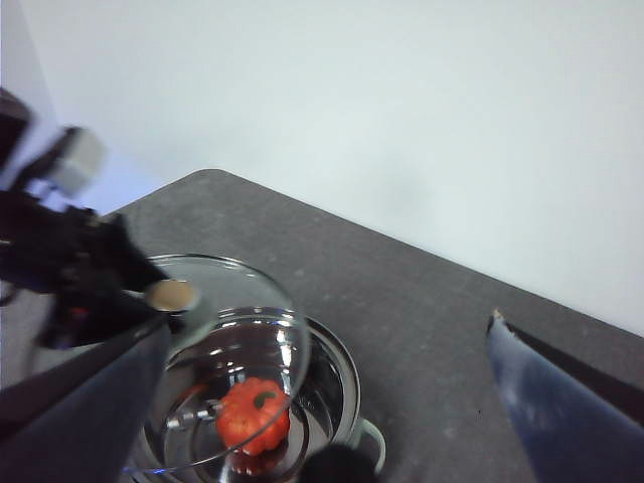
(1) Determine the left-right offset of the pumpkin at (x=254, y=414) from the fingertips. Tell me briefly.
Solution: 8.0cm to the left to line up with the pumpkin at (x=254, y=414).
(2) From the fingertips, how far forward (along the gripper axis) is the pumpkin at (x=254, y=414)? Tell me briefly.
Solution: About 27.1cm along the axis.
